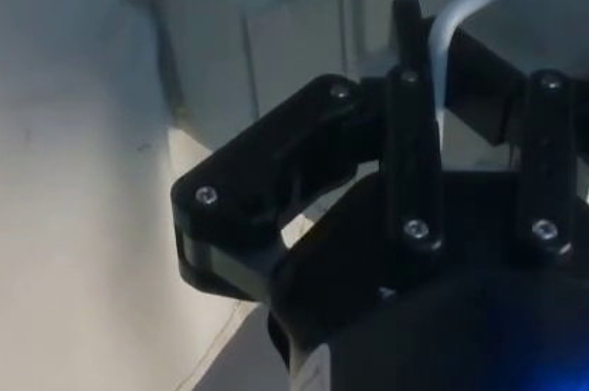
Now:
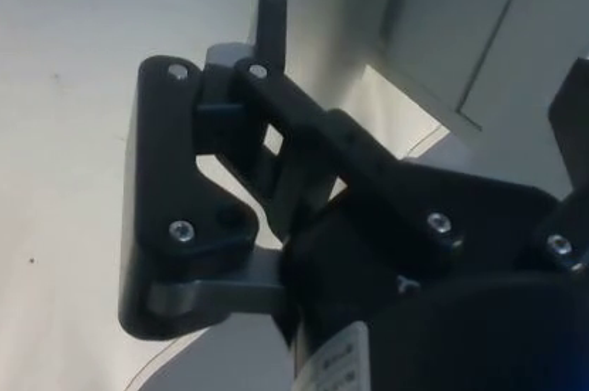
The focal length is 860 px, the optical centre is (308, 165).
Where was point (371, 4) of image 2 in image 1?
[138, 78]
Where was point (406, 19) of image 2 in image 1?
[189, 79]
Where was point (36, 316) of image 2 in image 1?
out of view
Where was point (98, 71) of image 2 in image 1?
out of view
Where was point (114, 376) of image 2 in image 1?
out of view
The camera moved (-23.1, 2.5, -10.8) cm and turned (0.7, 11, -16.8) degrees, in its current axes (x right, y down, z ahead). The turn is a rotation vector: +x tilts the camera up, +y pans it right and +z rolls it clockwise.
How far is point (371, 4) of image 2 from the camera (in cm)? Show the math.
Same point in image 1: (138, 78)
Lens distortion: small
With the camera's turn undone = (138, 78) rotated by (-0.7, -11, 16.8) degrees = (-6, 11)
Parallax in x = -6 - 371 = -377 px
Pixels from centre = -6 - 308 = -314 px
Depth = (focal length * move right - pixels from centre * move ahead) / parallax = (860 * (-23.1) - (-314) * (-10.8)) / (-377) = (-19866 - 3391.2) / (-377) = -23257.2 / (-377) = 61.7 cm
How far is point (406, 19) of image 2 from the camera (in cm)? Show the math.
Same point in image 1: (189, 79)
Lens distortion: small
With the camera's turn undone = (189, 79) rotated by (-0.7, -11, 16.8) degrees = (47, 29)
Parallax in x = 47 - 406 = -359 px
Pixels from centre = 47 - 308 = -261 px
Depth = (focal length * move right - pixels from centre * move ahead) / parallax = (860 * (-23.1) - (-261) * (-10.8)) / (-359) = (-19866 - 2818.8) / (-359) = -22684.8 / (-359) = 63.2 cm
